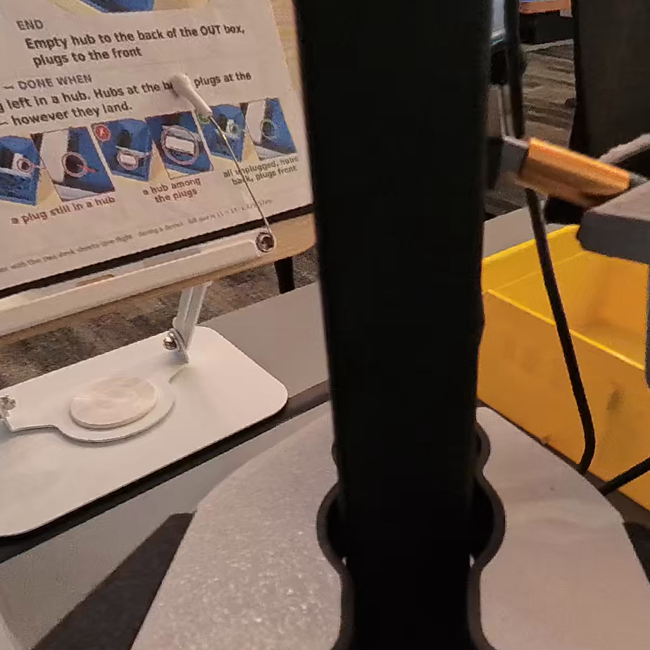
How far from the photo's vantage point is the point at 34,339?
2.06 metres

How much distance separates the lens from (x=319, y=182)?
73mm

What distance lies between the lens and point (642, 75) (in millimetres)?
1324

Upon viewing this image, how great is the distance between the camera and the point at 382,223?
73 millimetres

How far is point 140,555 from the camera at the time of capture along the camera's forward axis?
0.09 metres

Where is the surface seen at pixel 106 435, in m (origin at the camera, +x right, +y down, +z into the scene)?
(-0.153, 0.086, 0.432)

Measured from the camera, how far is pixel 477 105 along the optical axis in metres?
0.07

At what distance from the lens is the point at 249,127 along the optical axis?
38.8 centimetres

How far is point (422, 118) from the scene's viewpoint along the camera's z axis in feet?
0.23

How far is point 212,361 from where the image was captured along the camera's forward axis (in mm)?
516
